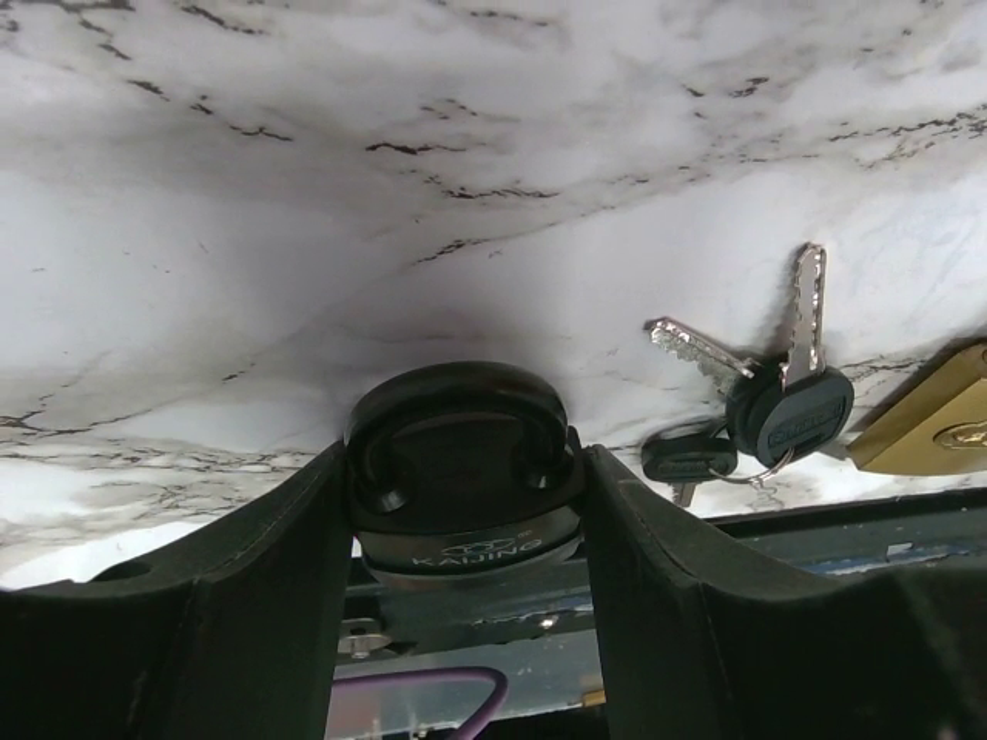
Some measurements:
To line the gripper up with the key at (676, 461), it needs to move 5.7 cm to the right.
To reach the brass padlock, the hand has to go right.
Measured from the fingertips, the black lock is 0.7 cm away.
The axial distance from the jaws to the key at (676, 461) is 1.0 cm.
